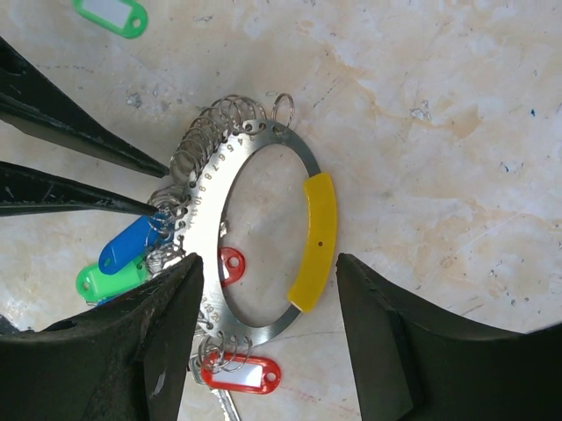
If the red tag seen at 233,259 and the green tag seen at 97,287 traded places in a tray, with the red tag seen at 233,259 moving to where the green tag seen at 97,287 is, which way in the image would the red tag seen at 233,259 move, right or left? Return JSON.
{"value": "left"}
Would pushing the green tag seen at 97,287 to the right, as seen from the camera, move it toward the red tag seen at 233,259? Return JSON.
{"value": "yes"}
